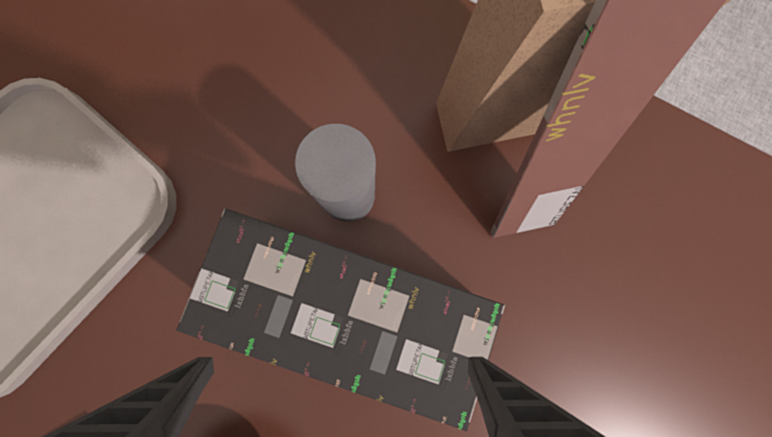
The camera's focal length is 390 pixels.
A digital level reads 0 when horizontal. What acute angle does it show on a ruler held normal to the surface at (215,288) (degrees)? about 90°
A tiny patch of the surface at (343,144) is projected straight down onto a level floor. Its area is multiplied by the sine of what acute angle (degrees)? about 90°
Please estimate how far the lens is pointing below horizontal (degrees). about 84°
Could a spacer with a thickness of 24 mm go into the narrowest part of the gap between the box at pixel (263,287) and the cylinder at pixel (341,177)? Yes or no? no
